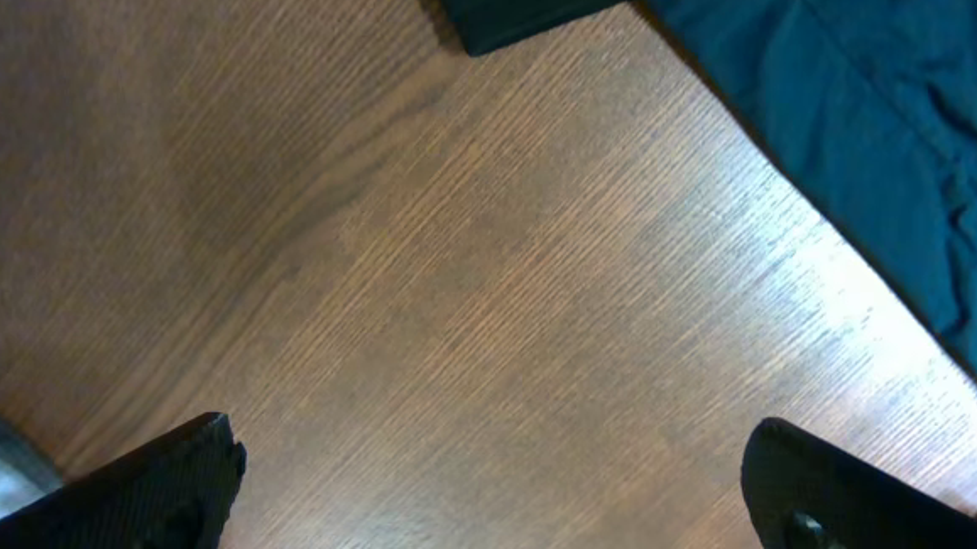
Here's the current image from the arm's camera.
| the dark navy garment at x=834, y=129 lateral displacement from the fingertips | 13.8 cm to the right |
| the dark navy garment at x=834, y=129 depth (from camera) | 21.9 cm |
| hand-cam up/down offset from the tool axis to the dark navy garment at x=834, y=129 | 2.2 cm up |
